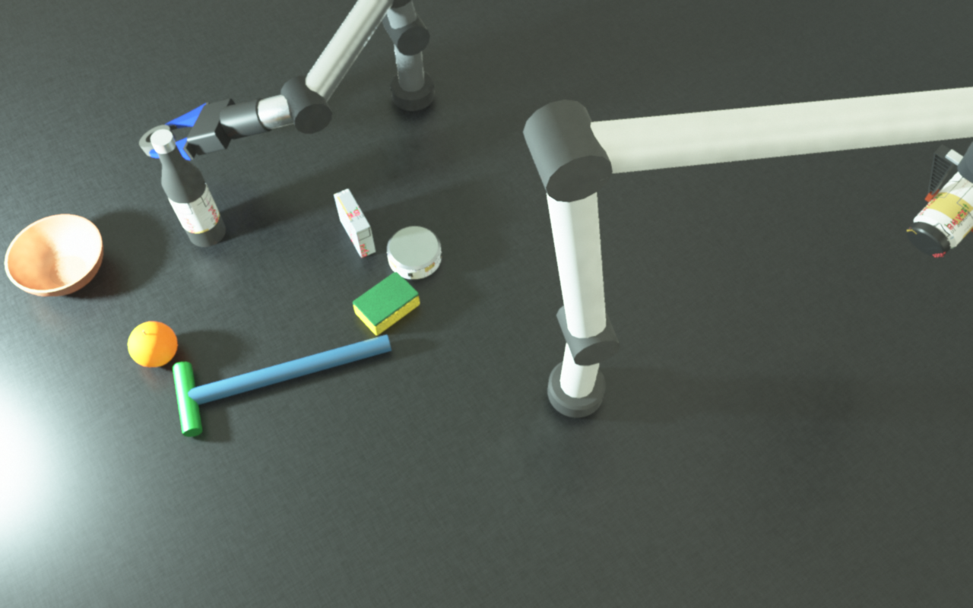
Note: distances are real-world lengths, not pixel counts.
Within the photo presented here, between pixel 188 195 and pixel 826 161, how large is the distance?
106.2cm

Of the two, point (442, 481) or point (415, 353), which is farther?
point (415, 353)

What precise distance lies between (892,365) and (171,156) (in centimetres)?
110.7

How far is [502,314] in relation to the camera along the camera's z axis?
1.337 metres

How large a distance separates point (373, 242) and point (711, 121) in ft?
2.336

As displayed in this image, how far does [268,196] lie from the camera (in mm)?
1456

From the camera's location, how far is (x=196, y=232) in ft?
4.492

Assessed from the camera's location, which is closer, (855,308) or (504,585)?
(504,585)

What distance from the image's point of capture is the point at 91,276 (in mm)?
1330

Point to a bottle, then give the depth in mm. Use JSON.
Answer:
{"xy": [188, 193], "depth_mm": 1288}

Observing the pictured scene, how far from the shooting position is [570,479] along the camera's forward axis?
1.200 meters

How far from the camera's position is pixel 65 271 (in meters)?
1.375

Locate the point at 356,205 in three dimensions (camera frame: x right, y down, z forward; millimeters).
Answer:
(-205, -156, 1357)

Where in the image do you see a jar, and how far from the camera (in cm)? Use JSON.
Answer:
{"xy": [944, 219], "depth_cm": 108.4}

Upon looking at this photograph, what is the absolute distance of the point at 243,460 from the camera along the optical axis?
121.7cm

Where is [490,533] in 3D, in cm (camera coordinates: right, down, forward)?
(0.6, 31.0, 116.3)

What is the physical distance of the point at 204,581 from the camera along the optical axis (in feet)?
3.710

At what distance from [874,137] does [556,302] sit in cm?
61.6

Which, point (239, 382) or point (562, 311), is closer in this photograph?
point (562, 311)
